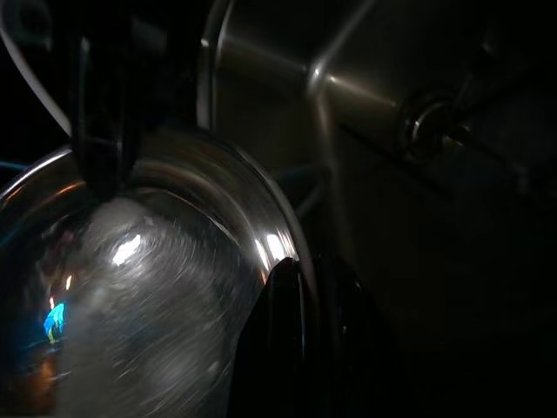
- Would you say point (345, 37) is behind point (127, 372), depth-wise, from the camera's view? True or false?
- true
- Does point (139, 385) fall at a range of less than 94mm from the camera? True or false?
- false
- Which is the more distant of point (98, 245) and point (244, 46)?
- point (244, 46)
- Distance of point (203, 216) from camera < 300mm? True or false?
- true
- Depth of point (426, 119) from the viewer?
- approx. 395mm
